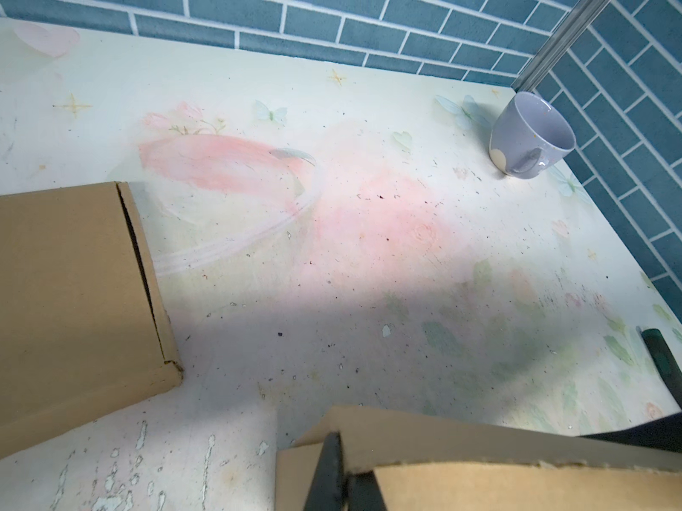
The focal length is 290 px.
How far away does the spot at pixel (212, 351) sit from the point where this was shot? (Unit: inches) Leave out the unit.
9.0
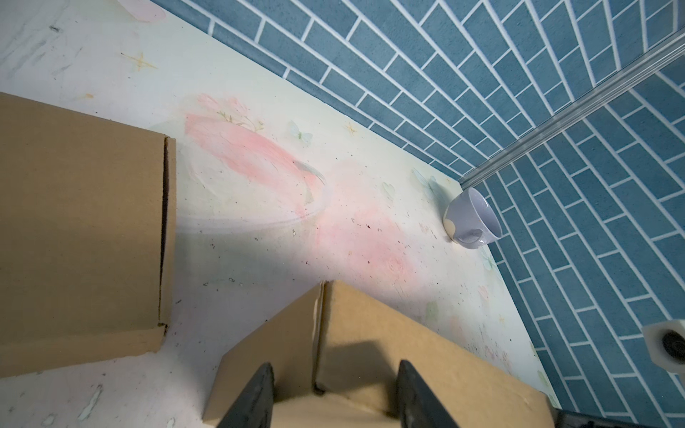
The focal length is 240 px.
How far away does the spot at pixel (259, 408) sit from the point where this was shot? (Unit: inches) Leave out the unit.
3.0
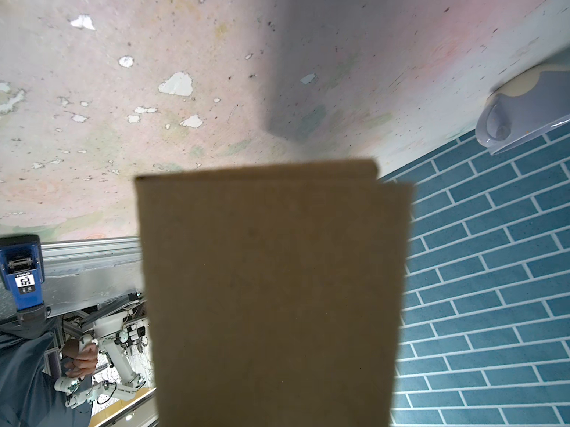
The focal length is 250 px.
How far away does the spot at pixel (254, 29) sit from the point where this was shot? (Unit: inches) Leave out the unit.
5.8
